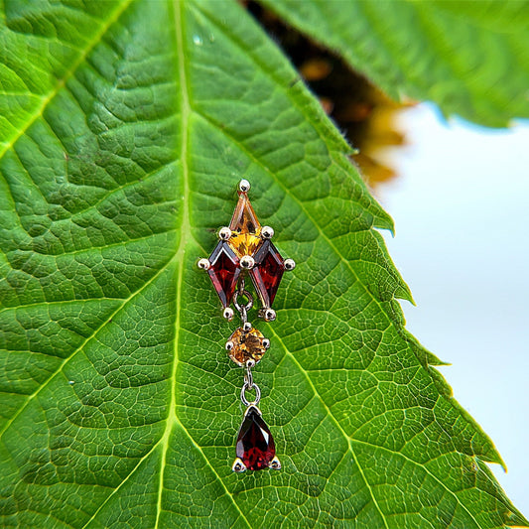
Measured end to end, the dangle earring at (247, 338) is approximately 2.8 centimeters.
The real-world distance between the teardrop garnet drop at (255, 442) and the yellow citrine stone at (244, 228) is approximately 2.1 centimeters.
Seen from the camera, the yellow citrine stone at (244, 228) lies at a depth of 8.1 centimeters.
